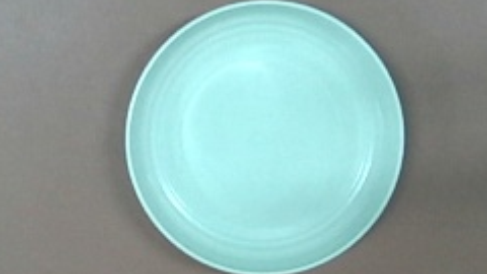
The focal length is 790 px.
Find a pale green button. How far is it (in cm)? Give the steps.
Location: (266, 118)
Edge pixels: (126, 138), (402, 138)
Span in pixels = 402 - 126 = 276 px
Real span ≈ 18.1 cm
Depth = focal length · real span / span in pixels = 790 · 18.1 / 276 = 51.8 cm
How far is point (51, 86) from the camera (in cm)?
53.6
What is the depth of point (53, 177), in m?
0.55
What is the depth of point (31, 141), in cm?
54.3
